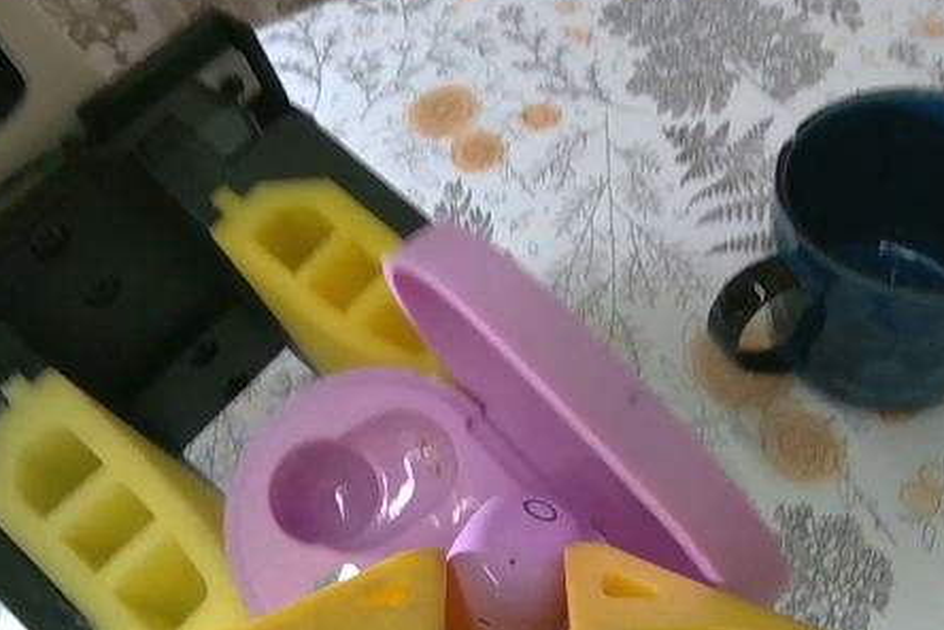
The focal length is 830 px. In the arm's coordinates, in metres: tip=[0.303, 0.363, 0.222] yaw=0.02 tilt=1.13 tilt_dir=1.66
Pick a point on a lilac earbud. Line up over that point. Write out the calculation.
Lilac earbud: at (509, 562)
Where the gripper would land: (503, 590)
Gap right in the image ≈ 0.002 m
Gap up in the image ≈ 0.000 m
Image right, in the arm's axes = (cos(yaw), sin(yaw)) = (cos(0.02), sin(0.02)) = (1.000, 0.020)
Image up, in the arm's axes = (-sin(yaw), cos(yaw)) = (-0.020, 1.000)
Move = gap right * image right + gap up * image up = 0.002 * (1.000, 0.020) + 0.000 * (-0.020, 1.000) = (0.002, 0.000) m
Target = tip + move = (0.303, 0.363) + (0.002, 0.000) = (0.305, 0.363) m
Distance to move = sqrt(0.002^2 + 0.000^2) = 0.002 m
Lined up already (within 0.02 m)? 0.002 < 0.02, so yes
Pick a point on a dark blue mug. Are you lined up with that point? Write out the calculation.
Dark blue mug: at (911, 243)
Where the gripper would land: (503, 590)
Gap right in the image ≈ 0.142 m
Gap up in the image ≈ 0.185 m
Image right, in the arm's axes = (cos(yaw), sin(yaw)) = (cos(0.02), sin(0.02)) = (1.000, 0.020)
Image up, in the arm's axes = (-sin(yaw), cos(yaw)) = (-0.020, 1.000)
Move = gap right * image right + gap up * image up = 0.142 * (1.000, 0.020) + 0.185 * (-0.020, 1.000) = (0.138, 0.188) m
Target = tip + move = (0.303, 0.363) + (0.138, 0.188) = (0.441, 0.551) m
Distance to move = sqrt(0.138^2 + 0.188^2) = 0.233 m
Lined up (within 0.02 m)? 0.233 >= 0.02, so no
